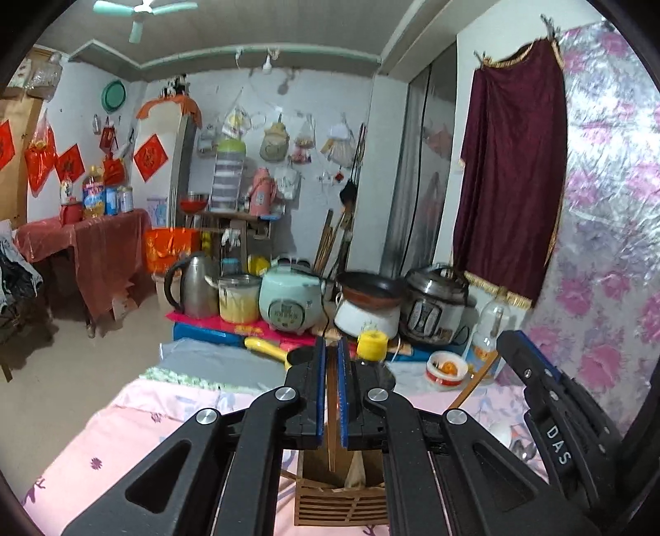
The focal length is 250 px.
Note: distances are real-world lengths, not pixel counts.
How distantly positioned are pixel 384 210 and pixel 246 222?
45.53 inches

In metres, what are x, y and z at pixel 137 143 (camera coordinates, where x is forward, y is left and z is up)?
(1.547, 1.769, 1.249)

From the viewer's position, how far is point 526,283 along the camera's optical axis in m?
0.531

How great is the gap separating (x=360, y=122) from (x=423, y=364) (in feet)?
6.874

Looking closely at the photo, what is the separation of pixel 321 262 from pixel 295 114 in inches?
55.71

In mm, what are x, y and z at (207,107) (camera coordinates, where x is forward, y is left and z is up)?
(1812, 1191, 1665)

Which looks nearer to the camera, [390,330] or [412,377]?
[412,377]

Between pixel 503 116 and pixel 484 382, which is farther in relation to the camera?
pixel 503 116

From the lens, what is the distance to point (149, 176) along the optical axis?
1.669 meters

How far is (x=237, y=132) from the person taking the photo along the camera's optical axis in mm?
1925

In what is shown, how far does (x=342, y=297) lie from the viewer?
854 millimetres

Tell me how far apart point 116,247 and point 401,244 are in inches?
88.80

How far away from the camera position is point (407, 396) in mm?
533

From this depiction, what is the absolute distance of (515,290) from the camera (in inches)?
25.41

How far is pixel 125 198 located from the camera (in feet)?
4.221

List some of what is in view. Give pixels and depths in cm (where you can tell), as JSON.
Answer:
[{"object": "wooden chopstick", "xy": [330, 412]}, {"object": "slatted wooden utensil holder", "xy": [342, 508]}, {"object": "kettle", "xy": [194, 288], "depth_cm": 80.1}, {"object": "pale green rice cooker", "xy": [288, 301], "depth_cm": 77.1}]

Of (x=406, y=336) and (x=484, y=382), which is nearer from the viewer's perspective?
(x=484, y=382)

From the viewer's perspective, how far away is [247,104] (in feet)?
6.076
